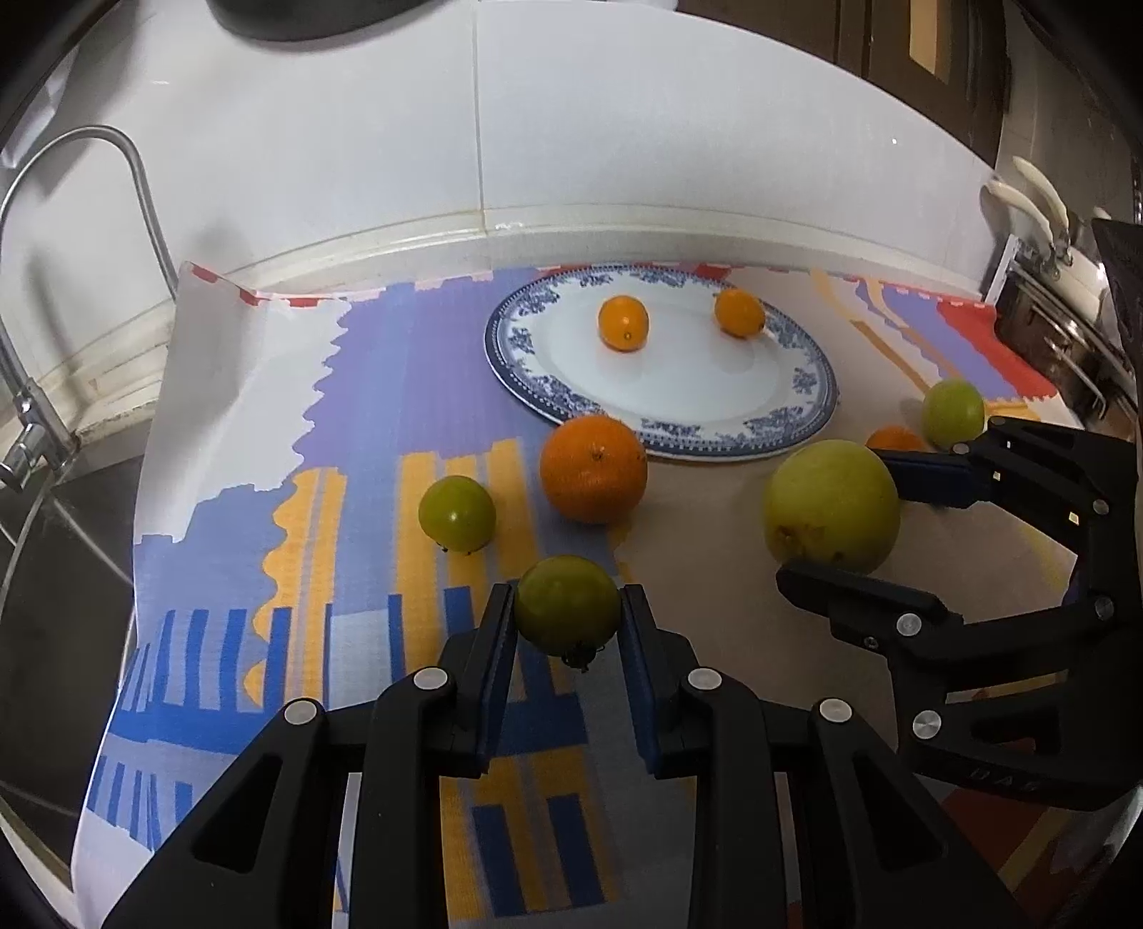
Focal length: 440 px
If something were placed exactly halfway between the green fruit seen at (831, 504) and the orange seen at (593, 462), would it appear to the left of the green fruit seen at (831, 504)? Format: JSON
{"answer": "yes"}
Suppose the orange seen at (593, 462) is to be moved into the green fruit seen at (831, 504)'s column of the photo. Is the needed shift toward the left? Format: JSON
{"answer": "no"}
